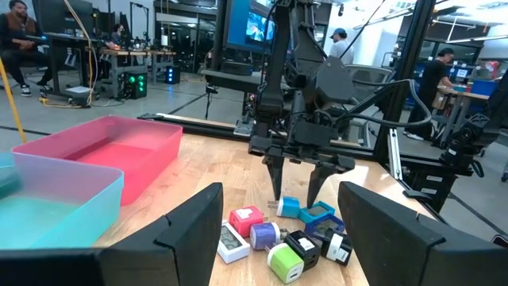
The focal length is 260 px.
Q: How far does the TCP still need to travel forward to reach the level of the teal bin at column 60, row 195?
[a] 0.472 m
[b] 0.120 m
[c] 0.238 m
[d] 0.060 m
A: [c] 0.238 m
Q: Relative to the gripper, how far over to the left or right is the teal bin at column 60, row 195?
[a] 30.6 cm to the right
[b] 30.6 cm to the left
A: [b] 30.6 cm to the left
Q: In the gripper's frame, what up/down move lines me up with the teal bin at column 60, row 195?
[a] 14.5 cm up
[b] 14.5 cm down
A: [b] 14.5 cm down
